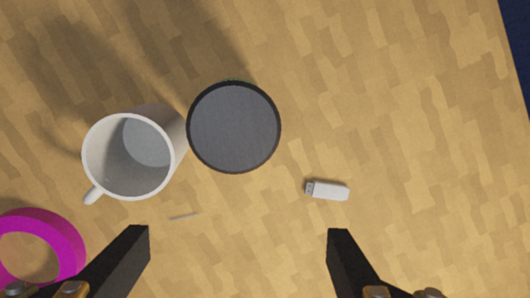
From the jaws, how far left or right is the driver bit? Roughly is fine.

Probably 3 inches left.

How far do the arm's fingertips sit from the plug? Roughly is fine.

roughly 10 inches

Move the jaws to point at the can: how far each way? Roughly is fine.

Move 1 inch left and 1 inch up to align with the can.

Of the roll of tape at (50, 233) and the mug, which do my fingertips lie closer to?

The mug.

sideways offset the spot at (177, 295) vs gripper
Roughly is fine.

About 4 inches left, I think.

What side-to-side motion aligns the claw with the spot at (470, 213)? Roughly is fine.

From here, 10 inches right.

